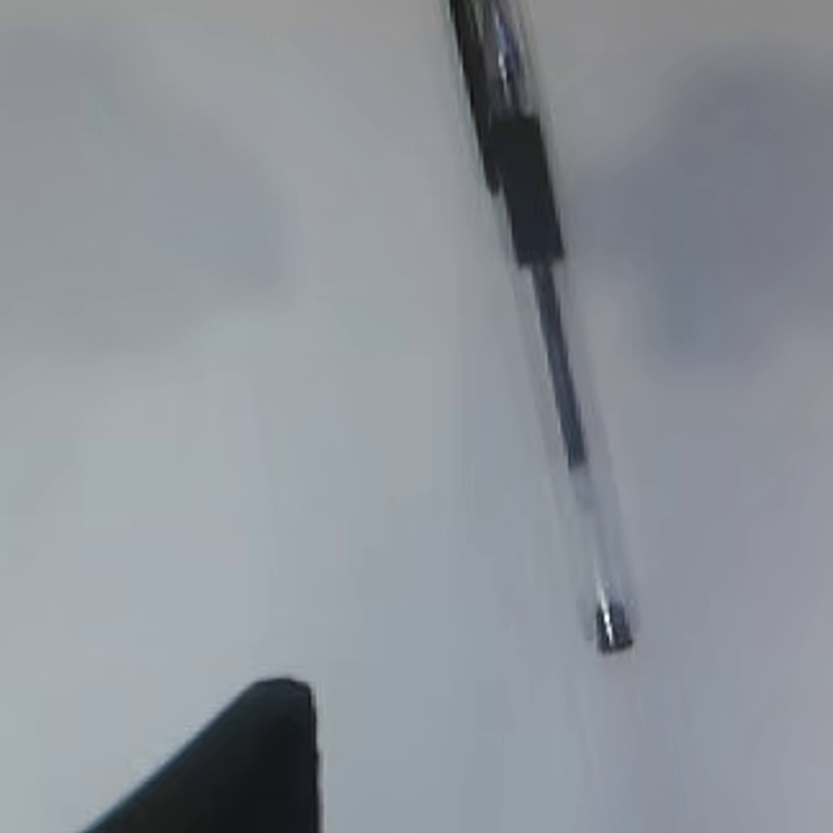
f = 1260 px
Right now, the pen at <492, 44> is 183 millimeters from the gripper tips.
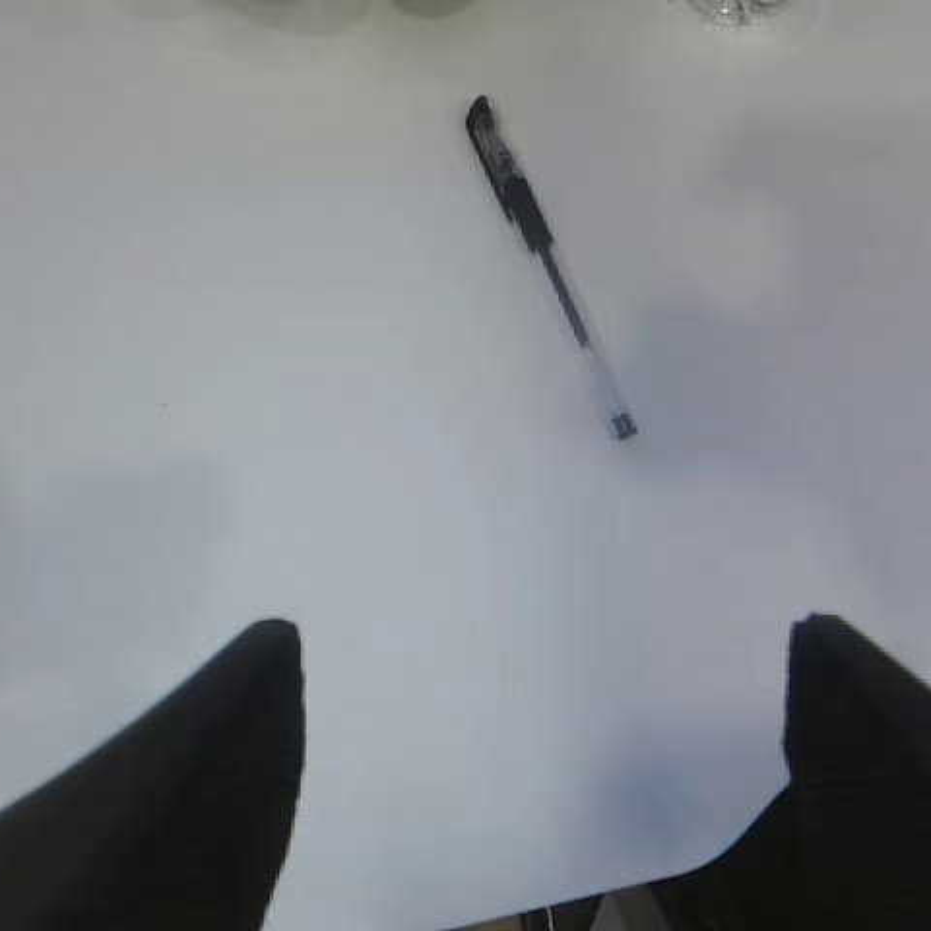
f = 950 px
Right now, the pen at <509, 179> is 293 millimeters from the gripper tips.
